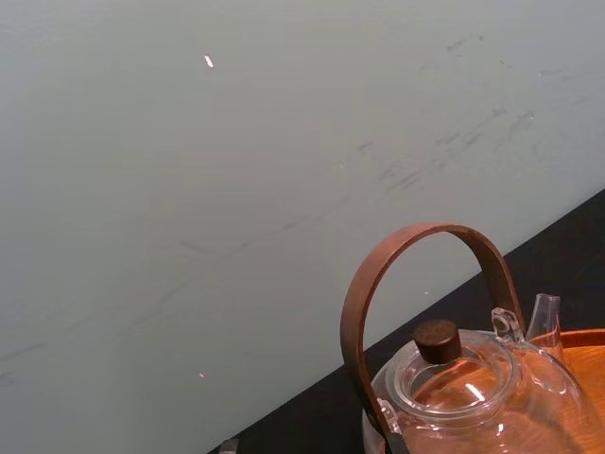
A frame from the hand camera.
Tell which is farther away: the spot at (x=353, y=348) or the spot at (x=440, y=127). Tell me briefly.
the spot at (x=440, y=127)
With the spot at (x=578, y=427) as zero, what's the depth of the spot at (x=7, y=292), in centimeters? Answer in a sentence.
The gap is 17.9cm.
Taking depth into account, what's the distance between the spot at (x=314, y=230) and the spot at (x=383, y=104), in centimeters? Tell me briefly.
Just about 15.8cm.
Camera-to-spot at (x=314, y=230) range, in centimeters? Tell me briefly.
41.5cm or so.
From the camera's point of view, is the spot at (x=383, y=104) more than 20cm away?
yes
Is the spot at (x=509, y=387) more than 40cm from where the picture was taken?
no
